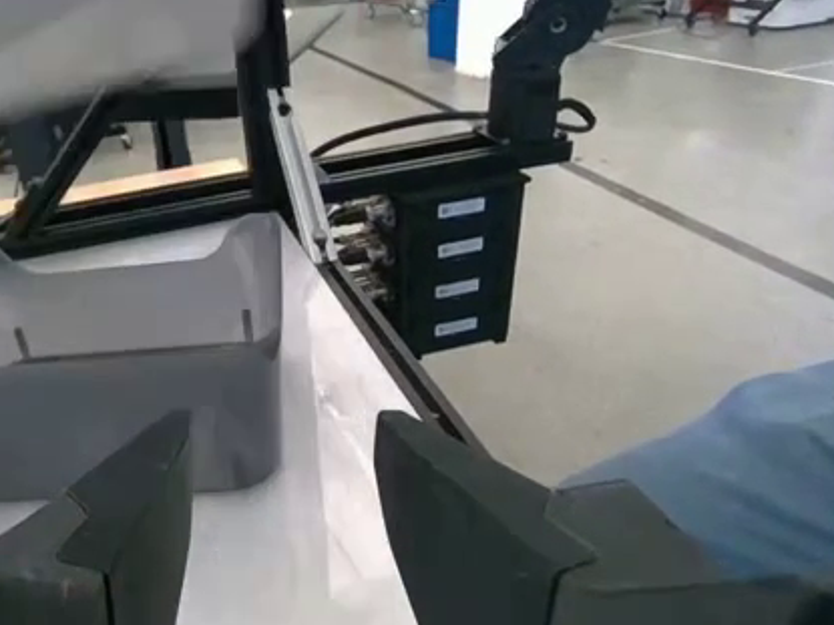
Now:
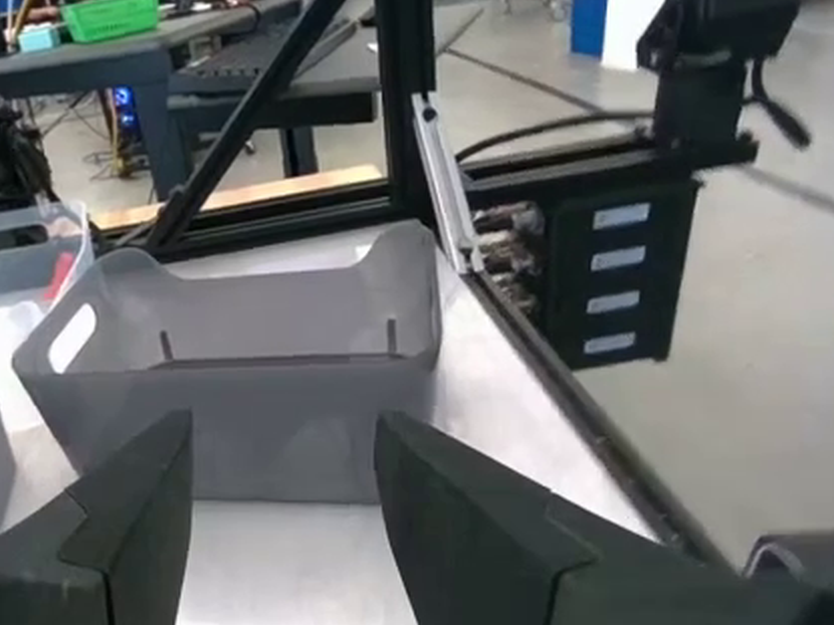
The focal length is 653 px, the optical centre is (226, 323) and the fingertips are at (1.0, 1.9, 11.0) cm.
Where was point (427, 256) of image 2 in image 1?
[275, 245]
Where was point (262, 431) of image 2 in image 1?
[113, 425]
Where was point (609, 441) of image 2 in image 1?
[444, 416]
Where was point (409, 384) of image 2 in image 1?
[255, 372]
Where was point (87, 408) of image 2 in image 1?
out of view
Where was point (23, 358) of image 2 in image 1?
out of view
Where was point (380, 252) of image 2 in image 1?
[234, 243]
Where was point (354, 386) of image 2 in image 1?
[203, 376]
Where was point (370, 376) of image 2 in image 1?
[217, 366]
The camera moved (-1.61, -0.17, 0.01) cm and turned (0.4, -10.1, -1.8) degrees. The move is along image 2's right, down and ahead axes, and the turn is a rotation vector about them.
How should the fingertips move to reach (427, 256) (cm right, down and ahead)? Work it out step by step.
Match in image 1: (275, 245)
Lens distortion: small
With the camera's turn undone = (275, 245) rotated by (-0.4, 10.1, 1.8) degrees = (396, 251)
Disparity in x = 396 - 427 = -31 px
Pixels from centre = 396 - 226 = 170 px
Depth = (focal length · move right - pixels from centre · move ahead) / disparity = (653 · (-1.61) - 170 · 0.01) / (-31) = (-1051.33 - 1.7) / (-31) = -1053.03 / (-31) = 34.0 cm
Right of the camera = (x - centre x) · depth / focal length = (427 - 226) · 34.0 / 653 = 10.5 cm
Down from the camera = (y - centre y) · depth / focal length = (256 - 323) · 34.0 / 653 = -3.5 cm
From the fingertips = (right, down, depth) - fingertips = (10.5, -3.5, 34.0) - (1.0, 1.9, 11.0) = (9.5, -5.4, 23.0) cm
Between the fingers? no
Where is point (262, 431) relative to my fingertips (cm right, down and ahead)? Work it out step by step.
Match in image 1: (113, 425)
Lens distortion: small
With the camera's turn undone = (113, 425) rotated by (-0.4, 10.1, 1.8) degrees = (226, 426)
Disparity in x = 226 - 262 = -36 px
Pixels from centre = 226 - 226 = 0 px
Depth = (focal length · move right - pixels from centre · move ahead) / disparity = (653 · (-1.61) - 0 · 0.01) / (-36) = (-1051.33 - 0) / (-36) = -1051.33 / (-36) = 29.2 cm
Right of the camera = (x - centre x) · depth / focal length = (262 - 226) · 29.2 / 653 = 1.6 cm
Down from the camera = (y - centre y) · depth / focal length = (431 - 323) · 29.2 / 653 = 4.8 cm
From the fingertips = (right, down, depth) - fingertips = (1.6, 4.8, 29.2) - (1.0, 1.9, 11.0) = (0.6, 2.9, 18.2) cm
Between the fingers? no
